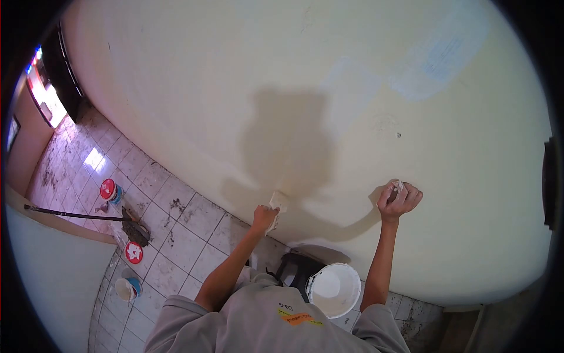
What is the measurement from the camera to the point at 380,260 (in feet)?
1.202

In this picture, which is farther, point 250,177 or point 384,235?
point 250,177

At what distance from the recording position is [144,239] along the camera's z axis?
1108mm

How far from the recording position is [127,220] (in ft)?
3.648

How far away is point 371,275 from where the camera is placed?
0.372 m

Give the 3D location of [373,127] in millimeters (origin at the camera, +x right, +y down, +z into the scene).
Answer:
(154, -94, 264)

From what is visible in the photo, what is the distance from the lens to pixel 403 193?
294 mm

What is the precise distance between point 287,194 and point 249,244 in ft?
0.799

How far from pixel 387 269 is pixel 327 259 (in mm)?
931

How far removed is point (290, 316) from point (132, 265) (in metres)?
1.632

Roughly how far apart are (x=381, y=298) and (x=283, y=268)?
3.172 ft

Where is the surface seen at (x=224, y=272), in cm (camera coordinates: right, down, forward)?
(-13.5, 20.6, 36.9)

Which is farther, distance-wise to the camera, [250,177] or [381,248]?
[250,177]

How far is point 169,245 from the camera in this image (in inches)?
45.98

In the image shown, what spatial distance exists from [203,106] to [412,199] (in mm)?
536

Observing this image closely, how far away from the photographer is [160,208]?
1245mm

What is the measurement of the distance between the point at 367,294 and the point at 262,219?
34.2 cm

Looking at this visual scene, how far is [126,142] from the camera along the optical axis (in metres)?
1.392

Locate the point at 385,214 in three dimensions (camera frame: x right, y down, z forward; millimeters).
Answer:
(236, 72, 361)

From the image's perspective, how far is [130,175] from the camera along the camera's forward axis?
126.2 centimetres
